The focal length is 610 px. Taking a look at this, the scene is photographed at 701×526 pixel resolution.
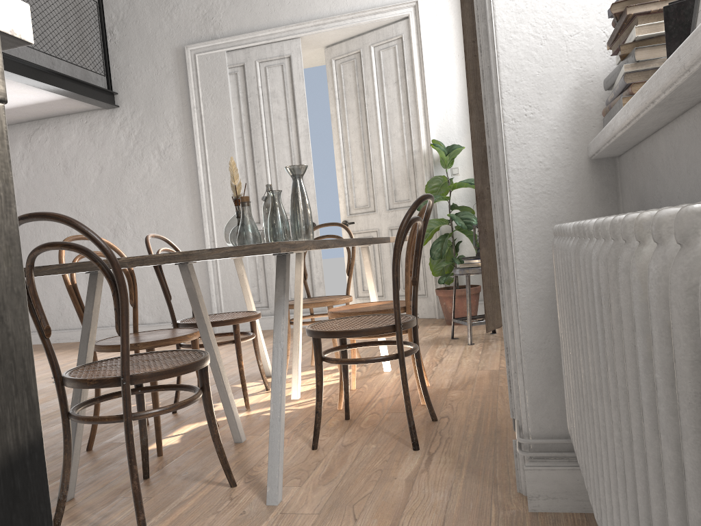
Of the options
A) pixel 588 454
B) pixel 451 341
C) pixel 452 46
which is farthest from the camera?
pixel 452 46

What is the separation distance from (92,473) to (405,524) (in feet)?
4.23

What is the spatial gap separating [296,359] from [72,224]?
5.76 feet

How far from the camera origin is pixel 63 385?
70.6 inches

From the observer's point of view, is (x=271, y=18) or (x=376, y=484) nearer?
(x=376, y=484)

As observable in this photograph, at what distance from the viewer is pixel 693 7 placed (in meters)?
1.03

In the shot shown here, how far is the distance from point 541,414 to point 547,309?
278mm

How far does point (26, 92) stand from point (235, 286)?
8.65 ft

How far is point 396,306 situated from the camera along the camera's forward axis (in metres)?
2.19

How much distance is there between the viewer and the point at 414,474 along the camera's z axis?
1.95 m

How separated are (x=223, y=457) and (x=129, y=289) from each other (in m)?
1.17

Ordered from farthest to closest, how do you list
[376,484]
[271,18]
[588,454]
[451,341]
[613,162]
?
[271,18], [451,341], [376,484], [613,162], [588,454]

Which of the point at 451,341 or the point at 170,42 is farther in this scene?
the point at 170,42

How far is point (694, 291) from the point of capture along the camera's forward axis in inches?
14.8

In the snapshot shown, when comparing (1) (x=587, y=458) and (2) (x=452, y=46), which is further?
(2) (x=452, y=46)

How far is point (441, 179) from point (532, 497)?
400cm

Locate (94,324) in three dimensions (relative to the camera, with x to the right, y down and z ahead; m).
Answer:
(-0.93, 0.20, 2.21)

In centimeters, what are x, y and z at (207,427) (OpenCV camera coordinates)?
(-65, 72, 275)

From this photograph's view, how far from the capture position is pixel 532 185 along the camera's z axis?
62.3 inches

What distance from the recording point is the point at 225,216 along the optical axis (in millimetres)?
6173

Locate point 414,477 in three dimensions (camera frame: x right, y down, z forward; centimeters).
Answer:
(20, 66, 193)

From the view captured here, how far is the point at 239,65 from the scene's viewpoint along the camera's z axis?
239 inches

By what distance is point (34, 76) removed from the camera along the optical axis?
5.32 m
